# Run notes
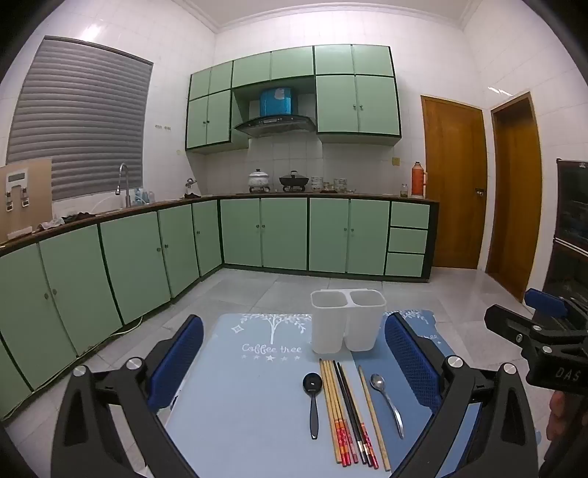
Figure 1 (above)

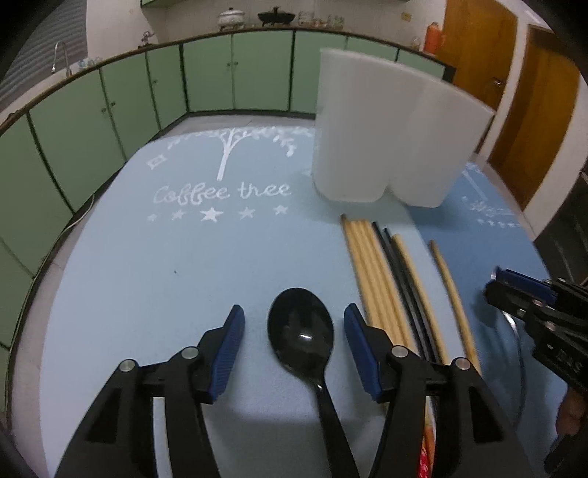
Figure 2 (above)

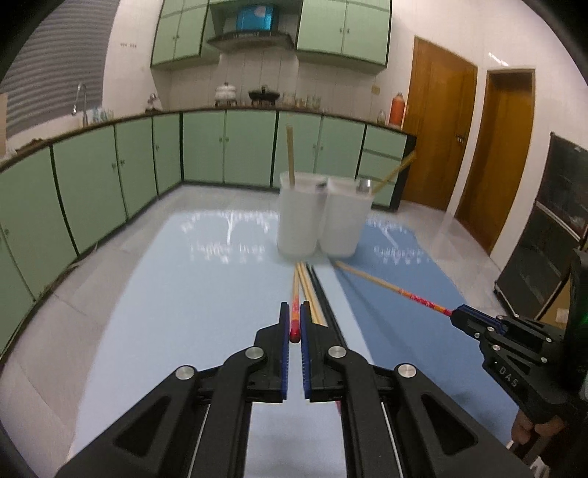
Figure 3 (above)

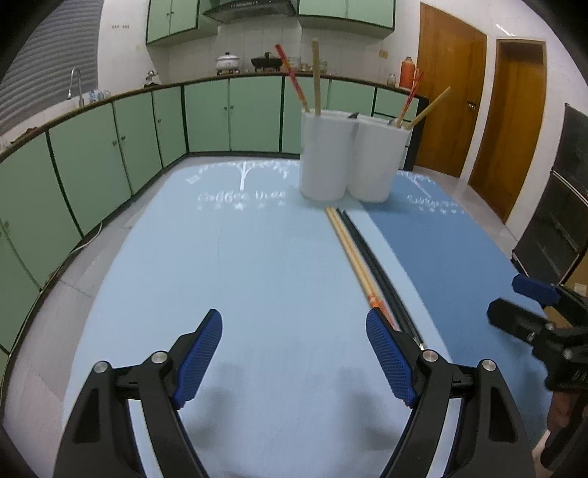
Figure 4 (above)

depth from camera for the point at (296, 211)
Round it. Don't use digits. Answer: Twenty-nine centimetres.
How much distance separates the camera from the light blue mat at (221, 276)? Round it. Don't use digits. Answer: Twenty centimetres.
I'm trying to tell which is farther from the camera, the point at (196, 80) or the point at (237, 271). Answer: The point at (196, 80).
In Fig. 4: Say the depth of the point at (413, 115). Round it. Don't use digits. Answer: One hundred forty-one centimetres.
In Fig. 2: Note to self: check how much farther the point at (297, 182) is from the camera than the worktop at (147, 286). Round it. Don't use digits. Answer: Seven centimetres.
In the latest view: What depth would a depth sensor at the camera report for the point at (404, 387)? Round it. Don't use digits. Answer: Six centimetres.
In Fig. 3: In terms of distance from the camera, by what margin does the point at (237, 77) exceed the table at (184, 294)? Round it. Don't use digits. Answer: One hundred fifty-six centimetres.
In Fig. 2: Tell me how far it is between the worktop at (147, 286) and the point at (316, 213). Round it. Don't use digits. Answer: Fourteen centimetres.
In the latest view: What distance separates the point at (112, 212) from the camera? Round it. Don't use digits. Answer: One hundred nine centimetres.
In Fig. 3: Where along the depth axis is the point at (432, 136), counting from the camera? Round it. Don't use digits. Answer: One hundred ninety-four centimetres.
